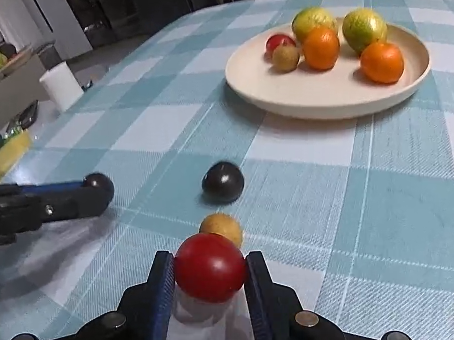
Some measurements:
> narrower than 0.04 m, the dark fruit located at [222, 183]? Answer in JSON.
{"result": true}
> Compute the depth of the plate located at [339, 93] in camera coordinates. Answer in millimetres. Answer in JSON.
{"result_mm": 246}
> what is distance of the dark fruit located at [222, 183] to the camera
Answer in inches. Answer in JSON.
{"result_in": 8}
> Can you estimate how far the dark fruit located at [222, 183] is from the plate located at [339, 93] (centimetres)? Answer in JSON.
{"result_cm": 14}
